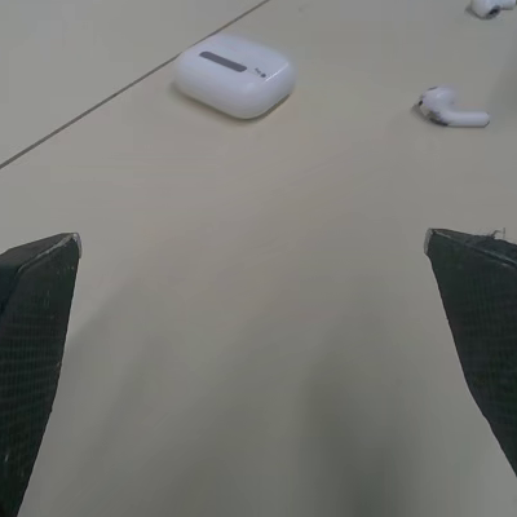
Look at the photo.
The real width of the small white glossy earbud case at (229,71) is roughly 0.051 m.
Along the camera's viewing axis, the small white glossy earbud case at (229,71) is 0.223 m out.
